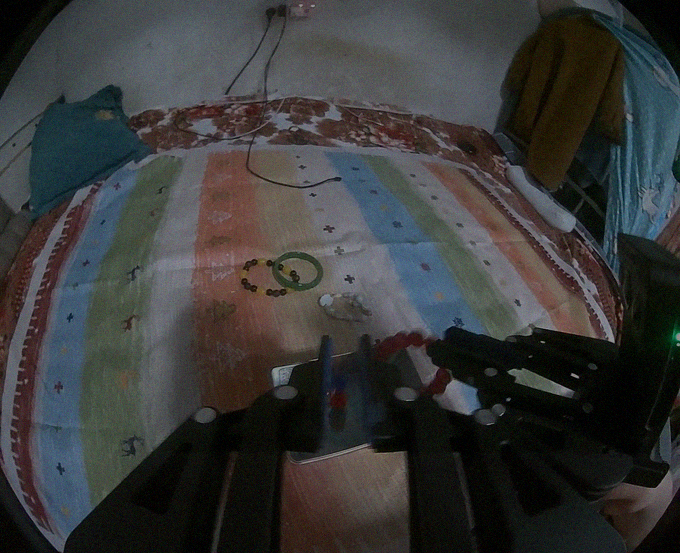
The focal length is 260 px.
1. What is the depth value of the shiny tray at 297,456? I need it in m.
The shiny tray at 297,456 sits about 0.173 m away.
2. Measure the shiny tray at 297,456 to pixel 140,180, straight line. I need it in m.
roughly 0.632 m
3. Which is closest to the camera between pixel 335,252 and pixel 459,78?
Pixel 335,252, it seems.
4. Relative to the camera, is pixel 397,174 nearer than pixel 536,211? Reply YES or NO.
YES
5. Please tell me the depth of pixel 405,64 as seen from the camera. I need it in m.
Looks like 0.787 m.
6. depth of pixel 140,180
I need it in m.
0.436 m or so.
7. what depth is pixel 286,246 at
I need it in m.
Its depth is about 0.410 m.
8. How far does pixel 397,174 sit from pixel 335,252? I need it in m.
Just about 0.392 m.
